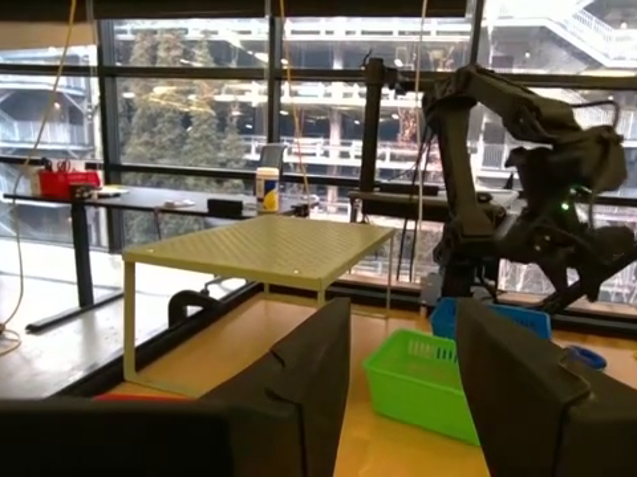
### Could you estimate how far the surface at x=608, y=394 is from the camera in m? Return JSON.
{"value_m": 0.06}

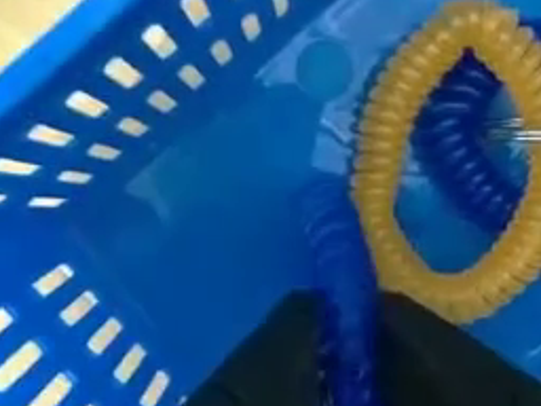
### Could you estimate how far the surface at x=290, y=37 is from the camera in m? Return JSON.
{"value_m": 0.14}

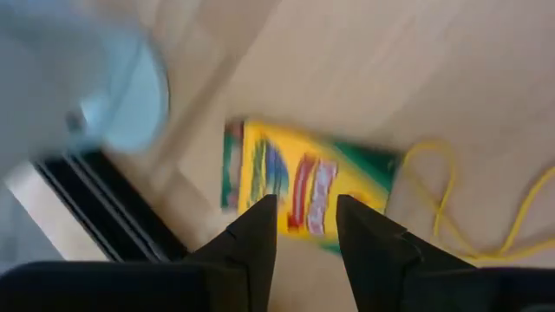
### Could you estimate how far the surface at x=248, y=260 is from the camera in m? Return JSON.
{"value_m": 0.06}

